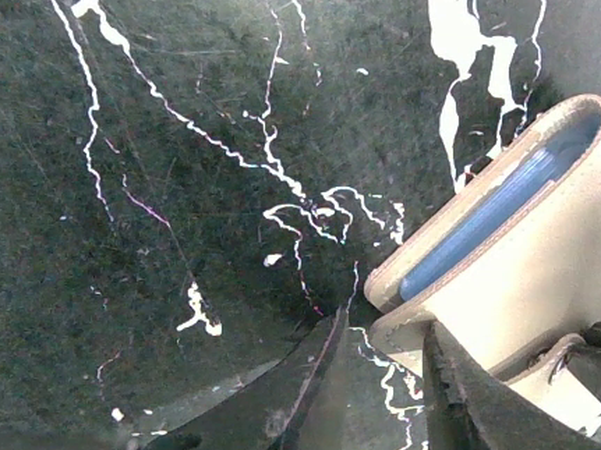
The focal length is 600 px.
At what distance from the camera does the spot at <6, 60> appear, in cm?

About 9.9 cm.

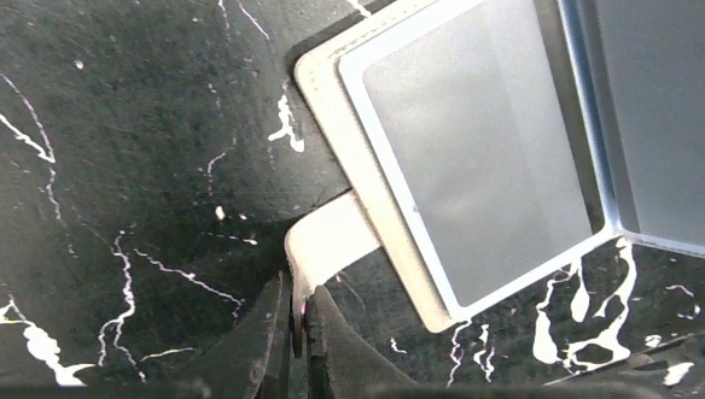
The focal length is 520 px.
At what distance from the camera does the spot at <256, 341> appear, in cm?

About 9.6 cm.

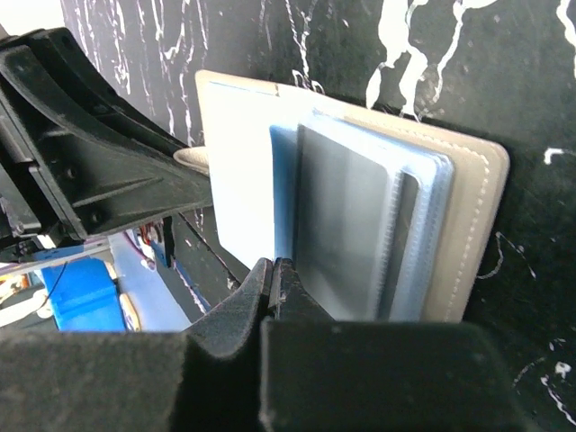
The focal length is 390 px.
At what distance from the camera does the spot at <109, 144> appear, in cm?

About 19.7 cm.

